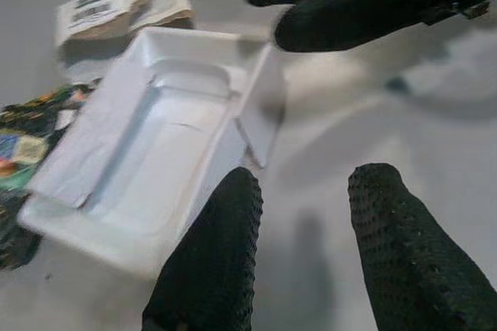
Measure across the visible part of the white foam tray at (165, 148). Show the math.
Actual size ~ 14.1 cm
Opposite edges: (90, 254), (244, 37)
Apparent size = sqrt((244 - 90)**2 + (254 - 37)**2) = 266 px
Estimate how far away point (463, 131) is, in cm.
17.8
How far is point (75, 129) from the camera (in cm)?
19.8
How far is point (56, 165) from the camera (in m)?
0.187
